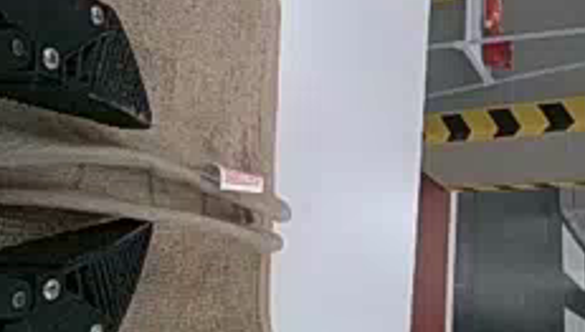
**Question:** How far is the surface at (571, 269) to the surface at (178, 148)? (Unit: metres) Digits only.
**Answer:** 7.00

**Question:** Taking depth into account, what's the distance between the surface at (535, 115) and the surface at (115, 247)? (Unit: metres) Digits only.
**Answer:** 2.01

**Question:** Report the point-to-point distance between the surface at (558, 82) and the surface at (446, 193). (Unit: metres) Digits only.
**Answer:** 1.14

